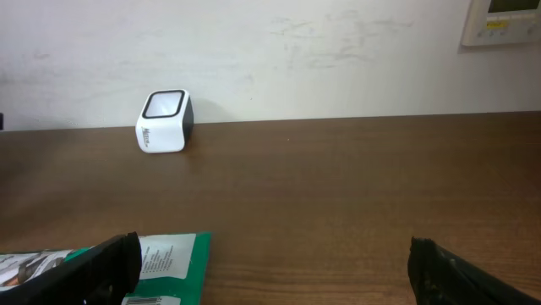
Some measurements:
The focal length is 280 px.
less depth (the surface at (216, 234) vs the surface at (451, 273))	The surface at (451, 273).
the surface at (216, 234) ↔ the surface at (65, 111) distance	57.7 cm.
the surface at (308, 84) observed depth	58.5 cm.
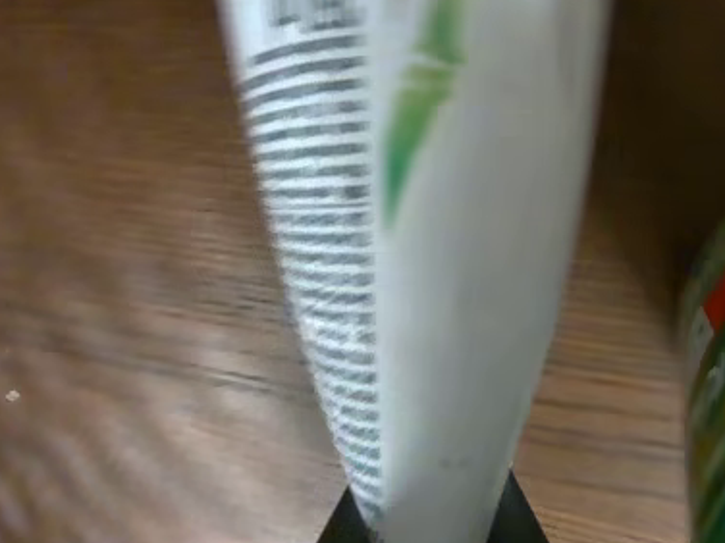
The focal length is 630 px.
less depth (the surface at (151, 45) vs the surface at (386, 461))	The surface at (386, 461).
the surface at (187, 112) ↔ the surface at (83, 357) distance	8.8 cm.
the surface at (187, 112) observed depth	14.2 cm.
